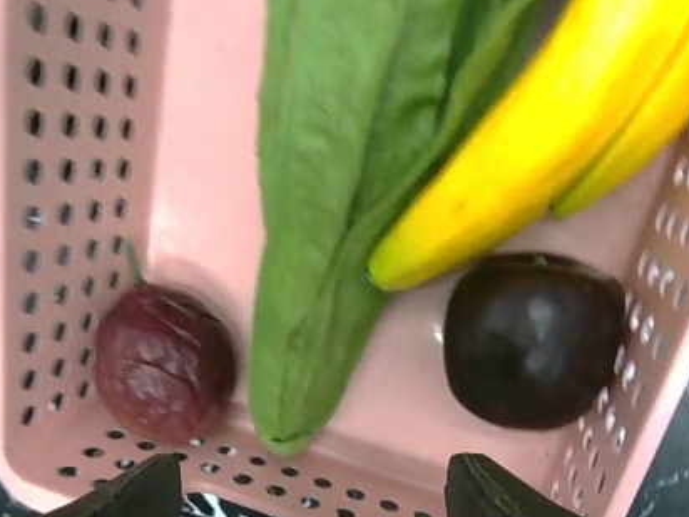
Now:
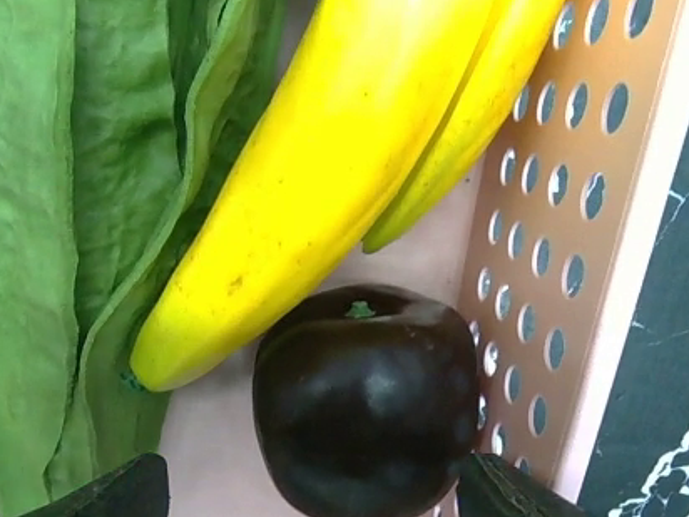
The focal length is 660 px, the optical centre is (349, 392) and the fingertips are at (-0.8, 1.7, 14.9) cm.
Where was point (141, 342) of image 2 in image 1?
[381, 247]
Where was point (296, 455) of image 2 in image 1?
[469, 362]
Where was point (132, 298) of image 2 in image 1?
[383, 216]
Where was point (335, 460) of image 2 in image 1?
[497, 367]
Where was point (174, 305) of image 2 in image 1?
[412, 220]
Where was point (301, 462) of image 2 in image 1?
[472, 368]
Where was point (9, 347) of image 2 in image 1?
[292, 237]
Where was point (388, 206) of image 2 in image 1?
[578, 179]
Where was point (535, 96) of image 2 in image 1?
out of view
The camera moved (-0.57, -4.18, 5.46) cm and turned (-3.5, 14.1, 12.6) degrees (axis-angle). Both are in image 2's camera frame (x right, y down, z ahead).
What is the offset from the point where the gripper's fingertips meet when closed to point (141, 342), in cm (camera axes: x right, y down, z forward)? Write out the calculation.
In image 1: (381, 247)
Lens distortion: small
Corrected for the turn = (381, 247) rotated by (3.5, -14.1, -12.6) degrees = (179, 215)
Parallax in y = 215 − 342 = -127 px
Pixels from centre = 215 − 392 = -177 px
Depth = (focal length × move down − pixels from centre × move ahead) ÷ parallax = (660 × (-4.18) − (-177) × 5.46) ÷ (-127) = (-2758.8 − (-966.42)) ÷ (-127) = -1792.38 ÷ (-127) = 14.1 cm
Right of the camera = (x − centre x) × depth ÷ focal length = (141 − 349) × 14.1 ÷ 660 = -4.4 cm
Down from the camera = (y − centre y) × depth ÷ focal length = (342 − 392) × 14.1 ÷ 660 = -1.1 cm
Offset = (right, down, depth) − fingertips = (-4.4, -1.1, 14.1) − (-0.8, 1.7, 14.9) = (-3.6, -2.8, -0.8) cm
Would the fingertips close on that exact spot? no
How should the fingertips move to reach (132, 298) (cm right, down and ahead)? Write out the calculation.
In image 1: (383, 216)
Lens distortion: small
Corrected for the turn = (383, 216) rotated by (3.5, -14.1, -12.6) degrees = (173, 182)
Parallax in y = 182 − 298 = -116 px
Pixels from centre = 182 − 392 = -210 px
Depth = (focal length × move down − pixels from centre × move ahead) ÷ parallax = (660 × (-4.18) − (-210) × 5.46) ÷ (-116) = (-2758.8 − (-1146.6)) ÷ (-116) = -1612.2 ÷ (-116) = 13.9 cm
Right of the camera = (x − centre x) × depth ÷ focal length = (132 − 349) × 13.9 ÷ 660 = -4.6 cm
Down from the camera = (y − centre y) × depth ÷ focal length = (298 − 392) × 13.9 ÷ 660 = -2.0 cm
Offset = (right, down, depth) − fingertips = (-4.6, -2.0, 13.9) − (-0.8, 1.7, 14.9) = (-3.8, -3.7, -1.0) cm
Would the fingertips close on that exact spot? no
